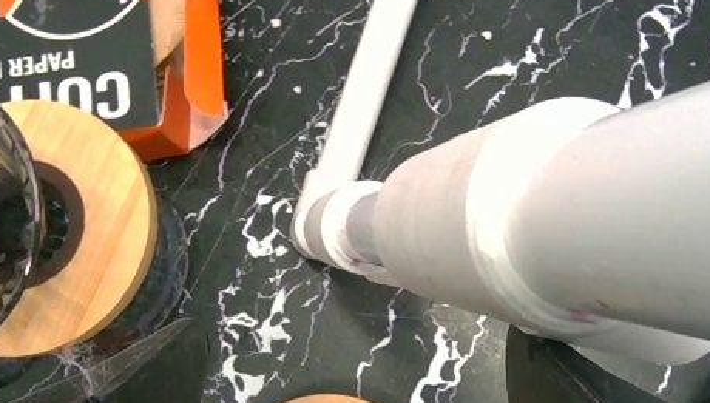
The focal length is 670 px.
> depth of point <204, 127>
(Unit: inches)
The distance between the lens and point <204, 127> is 16.4 inches.
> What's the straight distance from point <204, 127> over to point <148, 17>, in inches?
The direct distance between point <204, 127> and point <148, 17> works out to 2.7 inches.
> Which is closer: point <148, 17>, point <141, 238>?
Of point <141, 238> and point <148, 17>, the one nearer the lens is point <141, 238>.
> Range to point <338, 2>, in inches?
Point <338, 2> has a depth from the camera of 17.6 inches.
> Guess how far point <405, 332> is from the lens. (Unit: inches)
Point <405, 332> appears at a camera distance of 15.5 inches.
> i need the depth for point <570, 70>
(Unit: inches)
In camera coordinates, point <570, 70> has a depth of 16.8 inches.
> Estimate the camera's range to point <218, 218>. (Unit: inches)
The distance from the camera to point <218, 218> comes out to 16.4 inches.
